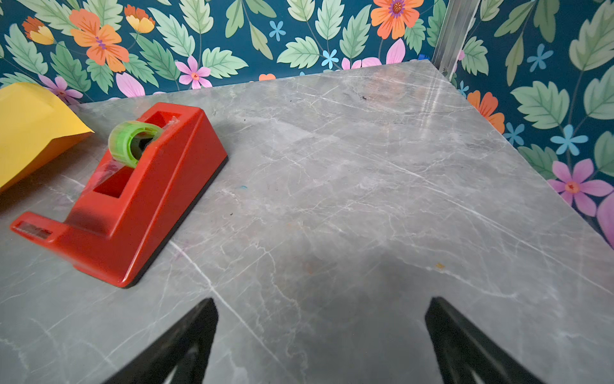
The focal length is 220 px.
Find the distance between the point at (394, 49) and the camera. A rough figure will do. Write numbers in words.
Sixteen inches.
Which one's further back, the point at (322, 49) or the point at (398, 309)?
The point at (322, 49).
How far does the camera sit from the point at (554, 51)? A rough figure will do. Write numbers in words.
Ten inches.
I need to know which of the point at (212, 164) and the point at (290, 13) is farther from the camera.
The point at (290, 13).
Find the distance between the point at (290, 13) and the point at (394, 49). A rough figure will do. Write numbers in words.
Eight inches.
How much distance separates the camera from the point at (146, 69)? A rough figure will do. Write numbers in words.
Fifteen inches.
